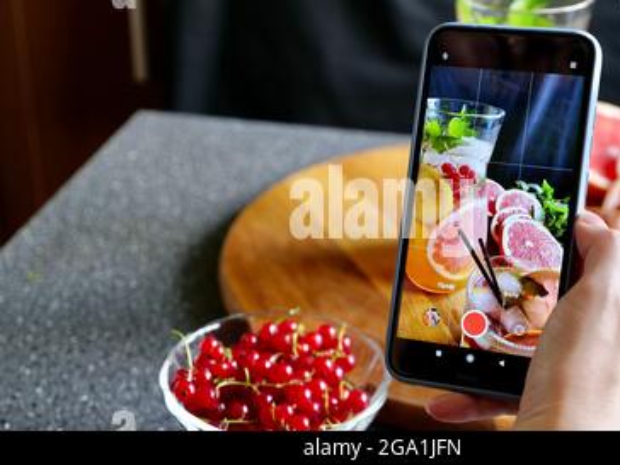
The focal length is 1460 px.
Of the surface at x=445, y=276 and the glass bowl, the one with the larger depth is the glass bowl.
Straight-line distance, the smartphone at x=489, y=201 to the glass bowl at x=254, y=321: 19.6 centimetres.
As far as I can tell, the surface at x=237, y=133 is 121.6 centimetres from the camera.
From the lens, the smartphone at x=489, y=201 is about 65.7 centimetres away.
